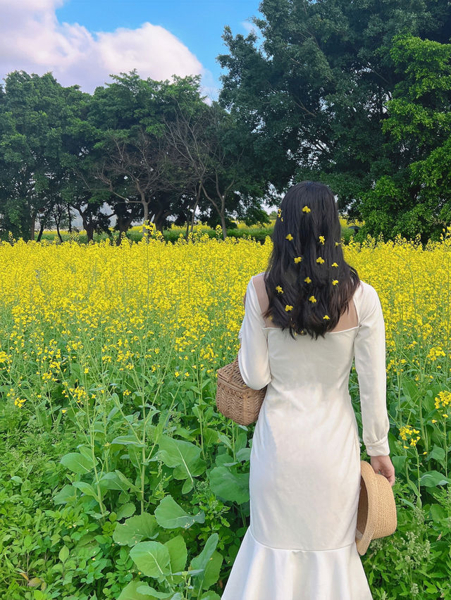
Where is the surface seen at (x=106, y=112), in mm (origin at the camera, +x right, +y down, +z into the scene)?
(-7439, -11765, 26594)

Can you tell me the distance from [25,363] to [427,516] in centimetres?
338

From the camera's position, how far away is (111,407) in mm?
3111

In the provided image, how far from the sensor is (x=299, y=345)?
151 cm

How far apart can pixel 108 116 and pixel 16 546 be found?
92.7 ft

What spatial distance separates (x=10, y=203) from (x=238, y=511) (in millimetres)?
28906

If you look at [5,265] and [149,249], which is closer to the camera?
[149,249]

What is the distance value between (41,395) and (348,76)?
20.1m

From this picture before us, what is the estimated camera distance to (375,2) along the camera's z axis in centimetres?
1783

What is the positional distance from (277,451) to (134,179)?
25711mm

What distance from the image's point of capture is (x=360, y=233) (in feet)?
56.9

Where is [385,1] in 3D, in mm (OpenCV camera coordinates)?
(6486, -12156, 17250)

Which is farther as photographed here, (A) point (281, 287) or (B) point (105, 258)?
(B) point (105, 258)

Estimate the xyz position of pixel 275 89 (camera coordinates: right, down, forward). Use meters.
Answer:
(2.44, -10.35, 20.89)

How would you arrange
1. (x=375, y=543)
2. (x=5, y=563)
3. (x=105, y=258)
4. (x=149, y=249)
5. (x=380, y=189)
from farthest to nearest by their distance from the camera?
(x=380, y=189) → (x=105, y=258) → (x=149, y=249) → (x=5, y=563) → (x=375, y=543)

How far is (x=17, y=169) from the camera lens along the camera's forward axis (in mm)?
27359

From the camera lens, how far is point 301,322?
1.44 m

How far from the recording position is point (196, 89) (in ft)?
85.6

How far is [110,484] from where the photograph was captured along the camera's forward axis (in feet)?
7.94

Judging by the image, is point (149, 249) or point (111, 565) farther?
point (149, 249)

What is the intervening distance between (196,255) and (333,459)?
20.6 feet

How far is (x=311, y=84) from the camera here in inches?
764

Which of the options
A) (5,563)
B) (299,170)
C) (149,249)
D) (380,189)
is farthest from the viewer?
(299,170)
